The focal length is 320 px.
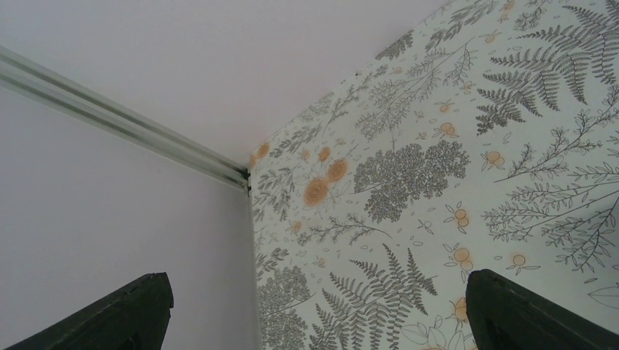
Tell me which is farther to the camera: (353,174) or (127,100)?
(127,100)

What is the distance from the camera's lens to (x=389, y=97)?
15.68 inches

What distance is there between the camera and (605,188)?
0.749 feet

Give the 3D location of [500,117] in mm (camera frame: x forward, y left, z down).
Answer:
(298, -180, -54)

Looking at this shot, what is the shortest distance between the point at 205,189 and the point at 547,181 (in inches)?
17.51

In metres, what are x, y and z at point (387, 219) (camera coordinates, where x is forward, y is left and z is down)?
(0.335, -0.081, 0.048)

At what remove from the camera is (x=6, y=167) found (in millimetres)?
322

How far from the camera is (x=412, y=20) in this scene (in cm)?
41.1

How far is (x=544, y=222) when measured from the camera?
24.4cm

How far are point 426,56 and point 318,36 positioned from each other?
5.45 inches

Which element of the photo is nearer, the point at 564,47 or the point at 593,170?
the point at 593,170

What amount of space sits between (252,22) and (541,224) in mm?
364

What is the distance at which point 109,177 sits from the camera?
400mm

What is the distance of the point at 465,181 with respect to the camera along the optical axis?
297 millimetres

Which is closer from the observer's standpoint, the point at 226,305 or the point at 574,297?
the point at 574,297

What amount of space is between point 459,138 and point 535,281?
14.4cm

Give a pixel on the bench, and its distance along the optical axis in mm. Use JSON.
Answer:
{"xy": [438, 131], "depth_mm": 335}

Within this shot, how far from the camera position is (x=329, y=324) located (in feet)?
1.090
